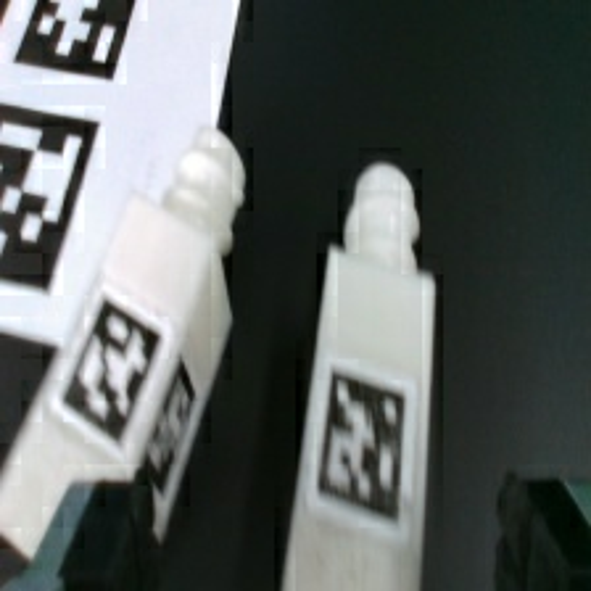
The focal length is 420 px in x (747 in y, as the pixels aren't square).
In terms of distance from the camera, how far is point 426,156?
0.519 feet

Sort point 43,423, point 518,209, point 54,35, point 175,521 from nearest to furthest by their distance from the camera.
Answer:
point 43,423
point 175,521
point 518,209
point 54,35

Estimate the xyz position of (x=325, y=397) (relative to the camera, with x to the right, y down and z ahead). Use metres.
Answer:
(0.007, 0.015, 0.106)

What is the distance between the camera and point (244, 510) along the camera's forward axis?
128 mm

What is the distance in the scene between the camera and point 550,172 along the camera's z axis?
0.16m

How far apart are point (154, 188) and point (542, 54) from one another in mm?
157

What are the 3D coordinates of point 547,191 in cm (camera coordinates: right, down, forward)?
(9.1, -2.1, 15.4)

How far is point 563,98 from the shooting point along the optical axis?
0.538ft

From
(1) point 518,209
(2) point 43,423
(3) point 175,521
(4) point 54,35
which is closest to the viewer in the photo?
(2) point 43,423

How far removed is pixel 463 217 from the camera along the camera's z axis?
0.15 metres

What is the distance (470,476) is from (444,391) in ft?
0.05

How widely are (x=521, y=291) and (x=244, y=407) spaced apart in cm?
9.7

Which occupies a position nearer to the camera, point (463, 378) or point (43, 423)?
point (43, 423)

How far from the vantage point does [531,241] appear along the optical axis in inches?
5.86

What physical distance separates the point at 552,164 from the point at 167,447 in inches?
5.79

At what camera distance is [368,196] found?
0.423 ft

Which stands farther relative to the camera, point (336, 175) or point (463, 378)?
point (336, 175)

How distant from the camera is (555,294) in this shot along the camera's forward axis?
0.14m

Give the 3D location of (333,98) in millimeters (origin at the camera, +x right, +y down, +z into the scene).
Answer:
(14, -43, 166)

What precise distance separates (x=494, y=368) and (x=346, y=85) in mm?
81

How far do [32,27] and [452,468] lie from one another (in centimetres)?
19.2

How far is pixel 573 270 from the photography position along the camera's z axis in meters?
0.15
